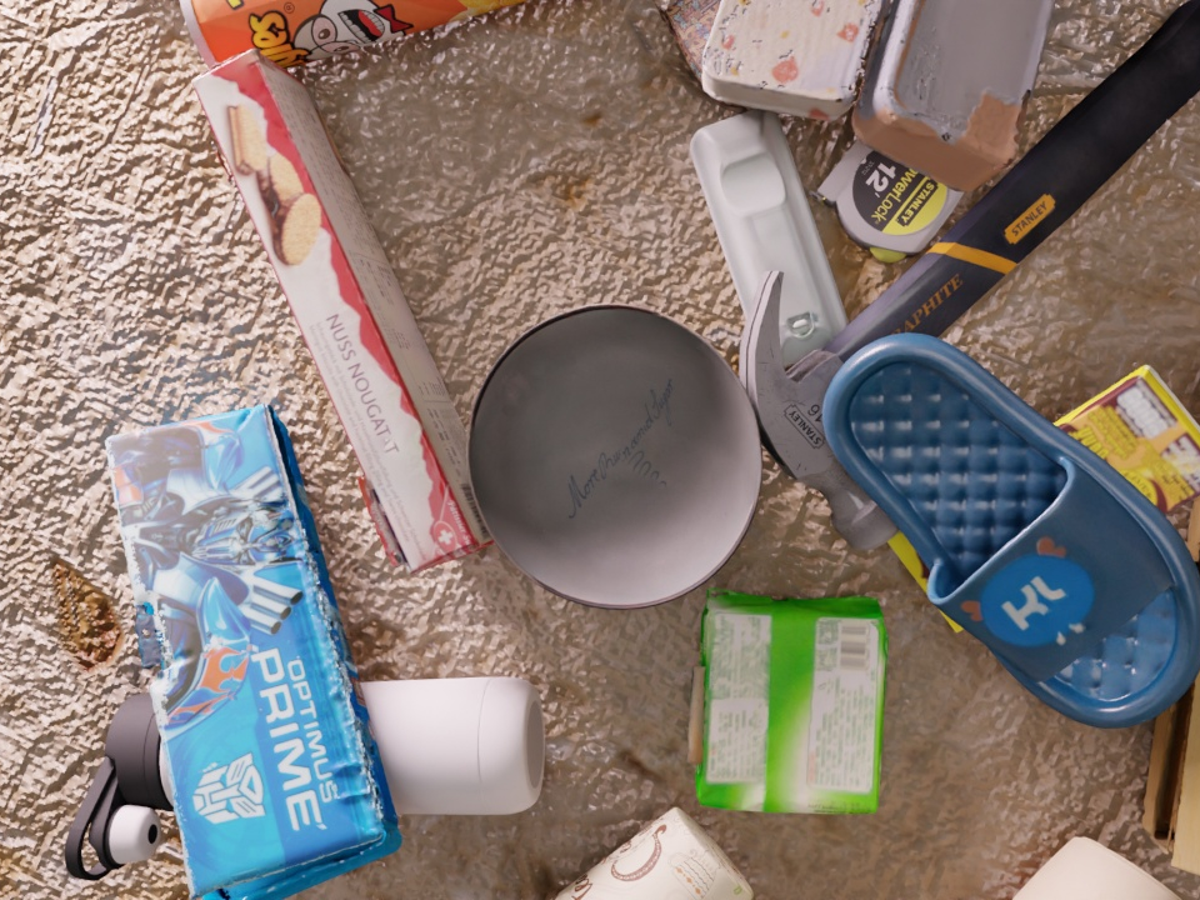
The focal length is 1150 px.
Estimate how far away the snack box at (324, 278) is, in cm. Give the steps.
Opposite edges: (244, 52), (453, 560)
Physical size across the line of sight ≈ 28.4 cm
Size in the image = √((453 − 244)² + (560 − 52)²) = 549 px
Distance = focal length × physical size / size in the image = 1150 × 28.4 / 549 = 59.5 cm
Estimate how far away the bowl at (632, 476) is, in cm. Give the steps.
Opposite edges: (614, 306), (614, 609)
Physical size across the line of sight ≈ 15.6 cm
Size in the image = 609 − 306 = 303 px
Distance = focal length × physical size / size in the image = 1150 × 15.6 / 303 = 59.2 cm
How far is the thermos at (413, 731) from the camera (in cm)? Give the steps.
Opposite edges: (78, 809), (544, 734)
Physical size across the line of sight ≈ 24.3 cm
Size in the image = √((544 − 78)² + (809 − 734)²) = 472 px
Distance = focal length × physical size / size in the image = 1150 × 24.3 / 472 = 59.2 cm
